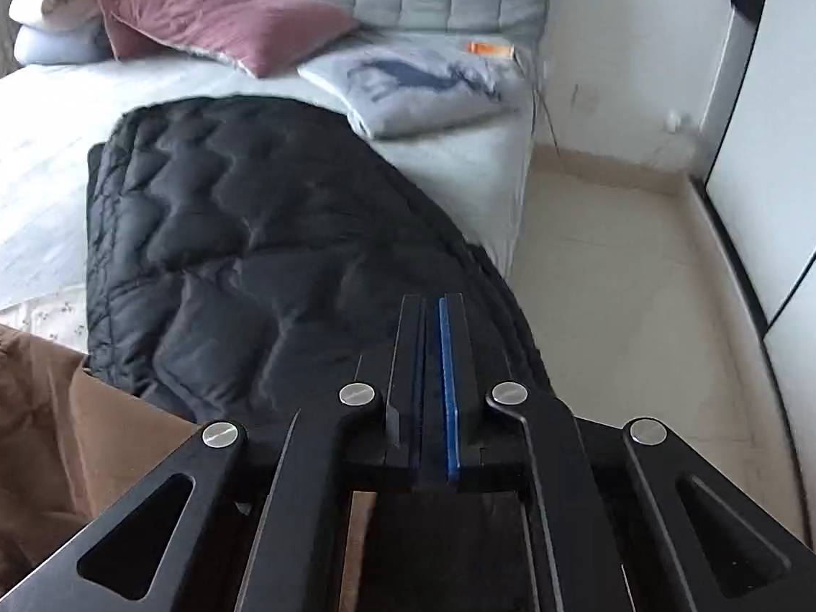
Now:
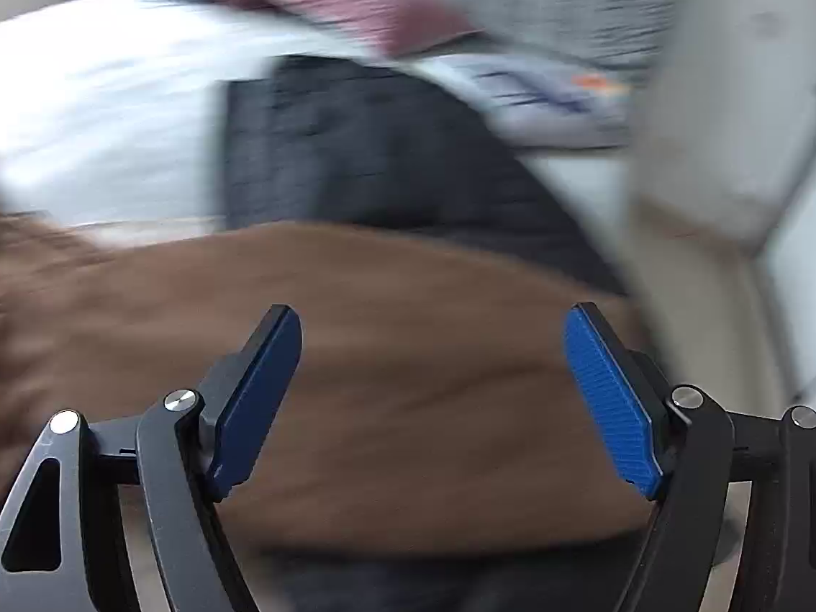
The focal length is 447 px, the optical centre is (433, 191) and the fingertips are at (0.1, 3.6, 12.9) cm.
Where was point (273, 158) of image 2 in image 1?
[103, 221]
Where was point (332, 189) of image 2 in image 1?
[140, 243]
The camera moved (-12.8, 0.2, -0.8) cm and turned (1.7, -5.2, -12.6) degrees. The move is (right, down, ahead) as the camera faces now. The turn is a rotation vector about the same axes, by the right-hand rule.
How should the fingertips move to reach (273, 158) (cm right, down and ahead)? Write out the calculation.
Same point in image 1: (103, 221)
Lens distortion: too large to triangulate
Estimated depth: about 35.2 cm
Right of the camera: about -13.2 cm
Down from the camera: about -2.7 cm
From the fingertips = (right, down, depth) - fingertips = (-13.2, -2.7, 35.2) - (0.1, 3.6, 12.9) = (-13.3, -6.3, 22.3) cm
Between the fingers? no
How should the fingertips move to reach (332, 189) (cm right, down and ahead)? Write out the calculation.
Same point in image 1: (140, 243)
Lens distortion: too large to triangulate
Estimated depth: about 31.8 cm
Right of the camera: about -7.4 cm
Down from the camera: about -0.2 cm
From the fingertips = (right, down, depth) - fingertips = (-7.4, -0.2, 31.8) - (0.1, 3.6, 12.9) = (-7.5, -3.8, 18.9) cm
Between the fingers? no
